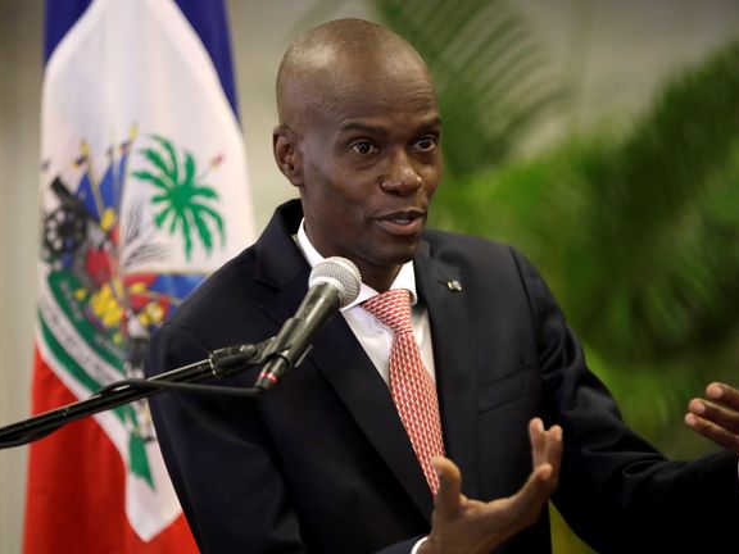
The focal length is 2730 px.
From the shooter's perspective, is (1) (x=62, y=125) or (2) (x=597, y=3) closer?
(1) (x=62, y=125)

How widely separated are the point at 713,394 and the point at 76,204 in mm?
3961

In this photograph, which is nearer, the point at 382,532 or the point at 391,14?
the point at 382,532

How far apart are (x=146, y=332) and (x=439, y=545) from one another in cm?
393

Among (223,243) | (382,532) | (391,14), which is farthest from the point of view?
(391,14)

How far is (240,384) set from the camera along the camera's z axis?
4.85m

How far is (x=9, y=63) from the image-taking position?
11165 mm

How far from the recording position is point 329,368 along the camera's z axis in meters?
4.94

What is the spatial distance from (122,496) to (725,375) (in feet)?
12.2

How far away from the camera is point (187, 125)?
7.86 meters

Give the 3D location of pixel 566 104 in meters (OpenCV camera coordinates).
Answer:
(0.82, -0.72, 11.36)

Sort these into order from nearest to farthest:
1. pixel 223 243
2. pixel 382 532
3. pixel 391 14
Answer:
pixel 382 532, pixel 223 243, pixel 391 14

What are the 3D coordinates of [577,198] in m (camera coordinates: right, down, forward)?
(0.77, -0.29, 10.03)

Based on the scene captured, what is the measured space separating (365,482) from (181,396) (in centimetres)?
36

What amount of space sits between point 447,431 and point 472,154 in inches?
226

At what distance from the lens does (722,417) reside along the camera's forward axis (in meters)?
4.54

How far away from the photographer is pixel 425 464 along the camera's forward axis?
4882 mm

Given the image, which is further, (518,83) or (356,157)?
(518,83)

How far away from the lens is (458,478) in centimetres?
389

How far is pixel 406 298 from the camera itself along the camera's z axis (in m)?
5.17

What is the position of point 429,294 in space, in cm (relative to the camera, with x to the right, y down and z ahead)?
(12, 3, 525)

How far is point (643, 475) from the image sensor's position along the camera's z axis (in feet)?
16.4

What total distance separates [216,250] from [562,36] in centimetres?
401
